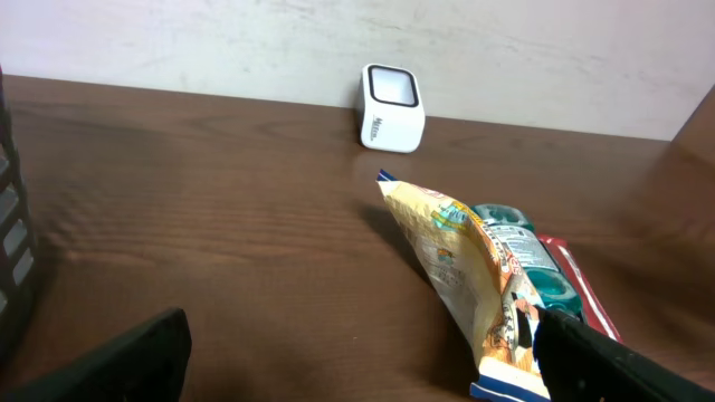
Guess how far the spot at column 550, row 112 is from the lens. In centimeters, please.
73.7 centimeters.

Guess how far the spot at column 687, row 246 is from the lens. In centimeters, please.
49.0 centimeters.

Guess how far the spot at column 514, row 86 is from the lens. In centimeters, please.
67.9 centimeters.

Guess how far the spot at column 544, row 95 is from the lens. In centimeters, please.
70.9 centimeters.

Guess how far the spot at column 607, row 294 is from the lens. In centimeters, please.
37.3 centimeters.

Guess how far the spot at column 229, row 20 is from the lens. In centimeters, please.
50.3 centimeters.

